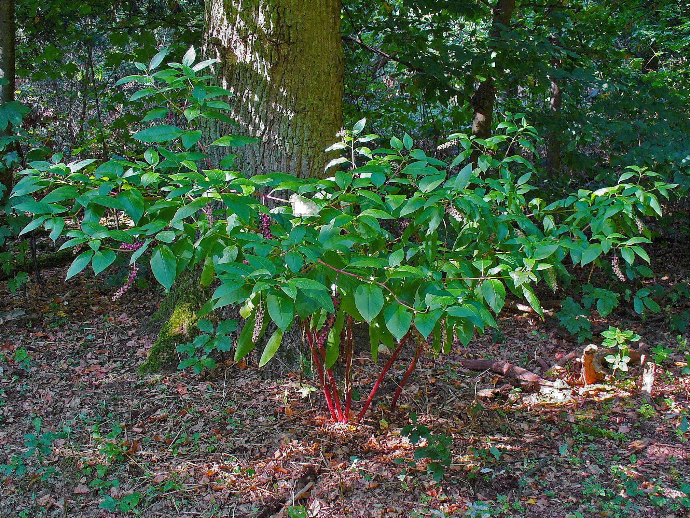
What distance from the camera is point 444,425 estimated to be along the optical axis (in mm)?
2301

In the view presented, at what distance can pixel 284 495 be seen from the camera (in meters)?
1.88

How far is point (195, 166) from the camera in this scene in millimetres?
1513

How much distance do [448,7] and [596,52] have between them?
1.50m

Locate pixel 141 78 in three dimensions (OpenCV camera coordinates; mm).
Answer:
(-655, -582, 1512)

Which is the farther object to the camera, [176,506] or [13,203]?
[13,203]

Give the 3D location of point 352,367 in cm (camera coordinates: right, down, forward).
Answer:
(4, 61, 261)

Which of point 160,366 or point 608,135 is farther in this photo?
point 608,135

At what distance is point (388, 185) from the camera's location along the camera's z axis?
303cm

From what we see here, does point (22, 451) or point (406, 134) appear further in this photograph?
point (22, 451)

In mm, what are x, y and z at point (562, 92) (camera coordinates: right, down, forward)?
(1883, -1442, 4055)

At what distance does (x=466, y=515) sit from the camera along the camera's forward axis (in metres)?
1.78

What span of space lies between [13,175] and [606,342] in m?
4.41

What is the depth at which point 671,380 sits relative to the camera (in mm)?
2699

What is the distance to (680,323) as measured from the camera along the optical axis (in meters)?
3.22

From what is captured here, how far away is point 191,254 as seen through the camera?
1432 mm

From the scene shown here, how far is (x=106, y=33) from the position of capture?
5012 millimetres

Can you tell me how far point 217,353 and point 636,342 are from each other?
2759 mm

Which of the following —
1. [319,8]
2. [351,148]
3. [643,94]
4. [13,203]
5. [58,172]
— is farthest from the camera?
[643,94]

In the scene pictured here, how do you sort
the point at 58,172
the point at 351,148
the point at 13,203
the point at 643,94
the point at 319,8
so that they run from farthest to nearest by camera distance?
the point at 643,94
the point at 13,203
the point at 319,8
the point at 351,148
the point at 58,172

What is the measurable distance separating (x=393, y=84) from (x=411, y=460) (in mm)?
8223

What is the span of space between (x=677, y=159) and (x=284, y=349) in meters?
2.78

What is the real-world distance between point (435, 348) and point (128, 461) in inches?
55.4
